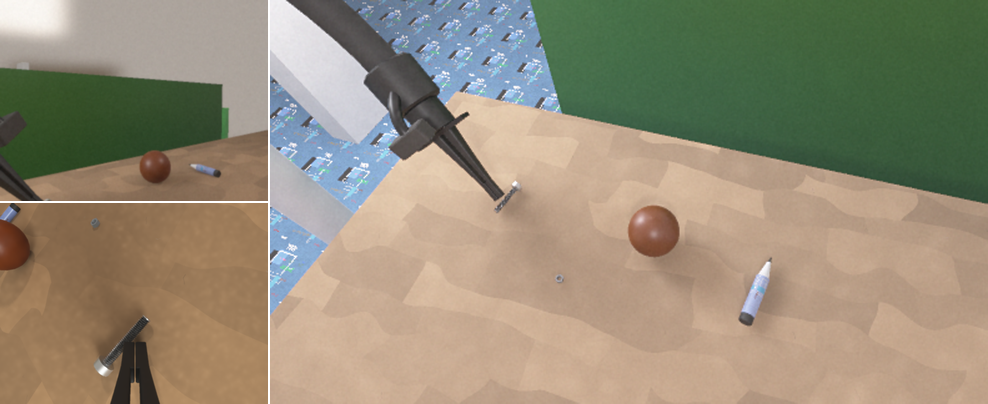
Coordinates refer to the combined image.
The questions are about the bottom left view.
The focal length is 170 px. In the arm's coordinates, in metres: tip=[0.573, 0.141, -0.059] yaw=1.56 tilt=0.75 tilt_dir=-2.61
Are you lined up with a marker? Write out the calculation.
Marker: at (10, 212)
Going straight down, the gripper lands at: (139, 349)
Error right in the picture ≈ -0.262 m
Error up in the picture ≈ 0.262 m
Picture right, in the arm's axes = (cos(yaw), sin(yaw)) = (cos(1.56), sin(1.56)) = (0.011, 1.000)
Picture up, in the arm's axes = (-sin(yaw), cos(yaw)) = (-1.000, 0.011)
Move = error right × picture right + error up × picture up = -0.262 × (0.011, 1.000) + 0.262 × (-1.000, 0.011) = (-0.265, -0.259) m
New position = tip + move = (0.573, 0.141) + (-0.265, -0.259) = (0.308, -0.118) m
Distance to move = √((-0.265)² + (-0.259)²) = 0.371 m
Lined up (within 0.02 m)? 0.371 ≥ 0.02, so no
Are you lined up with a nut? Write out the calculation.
Nut: at (95, 223)
Going straight down, the gripper lands at: (139, 349)
Error right in the picture ≈ -0.056 m
Error up in the picture ≈ 0.148 m
Picture right, in the arm's axes = (cos(yaw), sin(yaw)) = (cos(1.56), sin(1.56)) = (0.011, 1.000)
Picture up, in the arm's axes = (-sin(yaw), cos(yaw)) = (-1.000, 0.011)
Move = error right × picture right + error up × picture up = -0.056 × (0.011, 1.000) + 0.148 × (-1.000, 0.011) = (-0.149, -0.054) m
New position = tip + move = (0.573, 0.141) + (-0.149, -0.054) = (0.424, 0.087) m
Distance to move = √((-0.149)² + (-0.054)²) = 0.158 m
Lined up (within 0.02 m)? 0.158 ≥ 0.02, so no
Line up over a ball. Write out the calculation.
Ball: at (12, 246)
Going straight down, the gripper lands at: (139, 349)
Error right in the picture ≈ -0.160 m
Error up in the picture ≈ 0.129 m
Picture right, in the arm's axes = (cos(yaw), sin(yaw)) = (cos(1.56), sin(1.56)) = (0.011, 1.000)
Picture up, in the arm's axes = (-sin(yaw), cos(yaw)) = (-1.000, 0.011)
Move = error right × picture right + error up × picture up = -0.160 × (0.011, 1.000) + 0.129 × (-1.000, 0.011) = (-0.131, -0.159) m
New position = tip + move = (0.573, 0.141) + (-0.131, -0.159) = (0.442, -0.018) m
Distance to move = √((-0.131)² + (-0.159)²) = 0.206 m
Lined up before moving (within 0.02 m)? 0.206 ≥ 0.02, so no
